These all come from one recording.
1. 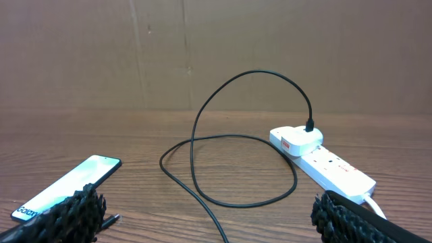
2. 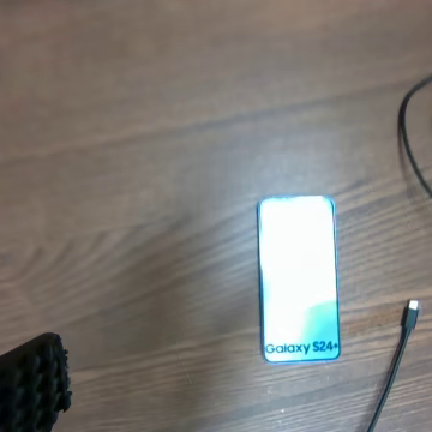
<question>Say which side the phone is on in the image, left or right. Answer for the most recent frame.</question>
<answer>right</answer>
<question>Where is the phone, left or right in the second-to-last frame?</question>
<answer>left</answer>
